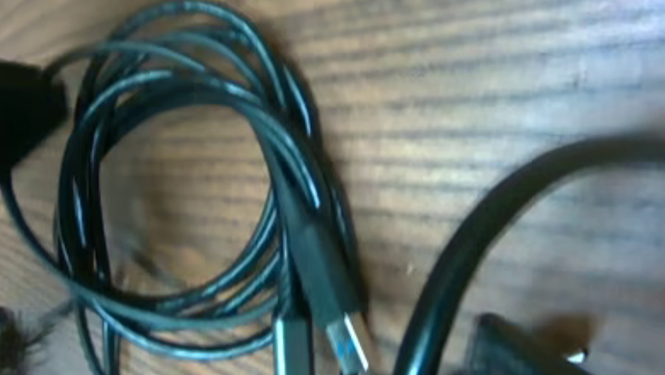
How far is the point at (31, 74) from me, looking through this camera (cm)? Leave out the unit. 16.4
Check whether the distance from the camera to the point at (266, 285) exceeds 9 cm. yes
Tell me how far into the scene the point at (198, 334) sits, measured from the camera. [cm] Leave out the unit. 19.2
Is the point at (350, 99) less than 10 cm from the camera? no
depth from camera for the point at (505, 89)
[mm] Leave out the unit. 138
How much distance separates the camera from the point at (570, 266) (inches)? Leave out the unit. 5.3
